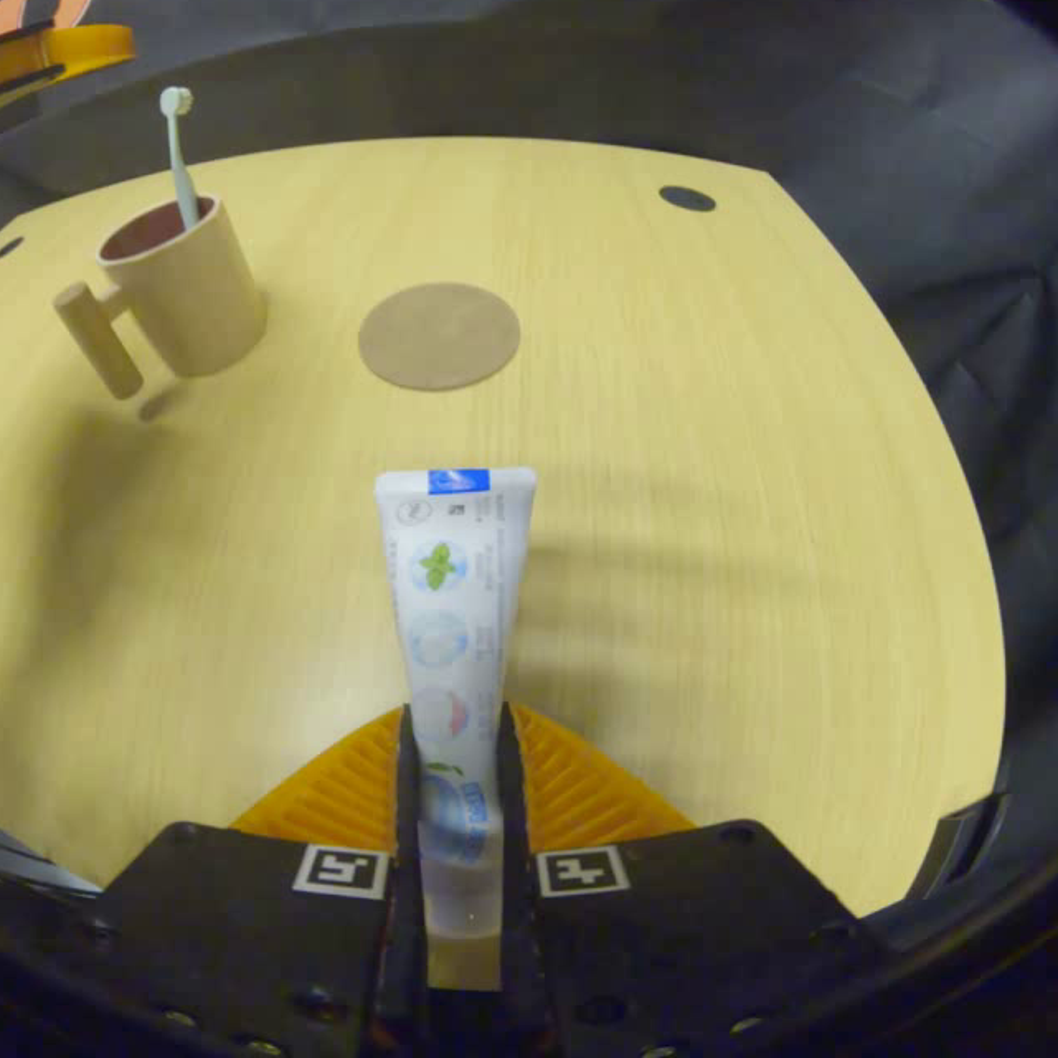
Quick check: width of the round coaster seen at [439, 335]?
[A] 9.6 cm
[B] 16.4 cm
[A]
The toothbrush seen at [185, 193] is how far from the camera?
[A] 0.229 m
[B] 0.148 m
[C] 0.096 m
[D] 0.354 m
[A]
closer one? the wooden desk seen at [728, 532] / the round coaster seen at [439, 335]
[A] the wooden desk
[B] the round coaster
[A]
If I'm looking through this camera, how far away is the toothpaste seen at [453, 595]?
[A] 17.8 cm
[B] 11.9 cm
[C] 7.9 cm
[B]
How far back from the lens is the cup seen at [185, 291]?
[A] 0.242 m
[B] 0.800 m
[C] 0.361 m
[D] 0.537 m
[A]
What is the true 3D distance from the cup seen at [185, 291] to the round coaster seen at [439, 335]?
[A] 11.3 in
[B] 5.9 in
[B]
